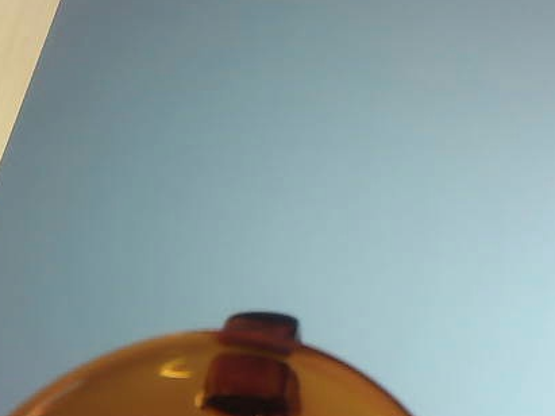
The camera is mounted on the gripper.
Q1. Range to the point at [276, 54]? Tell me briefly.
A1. Depth: 20.7 inches.

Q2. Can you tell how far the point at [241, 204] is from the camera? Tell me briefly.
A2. Approximately 20.1 inches.

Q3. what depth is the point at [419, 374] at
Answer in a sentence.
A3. That's 19.3 inches.

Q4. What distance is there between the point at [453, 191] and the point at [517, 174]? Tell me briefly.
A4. Close to 2.2 inches.

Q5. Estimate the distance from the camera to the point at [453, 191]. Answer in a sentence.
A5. That's 20.0 inches.

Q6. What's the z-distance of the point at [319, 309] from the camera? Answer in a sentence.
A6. I'd estimate 19.6 inches.

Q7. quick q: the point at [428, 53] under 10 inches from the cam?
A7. no

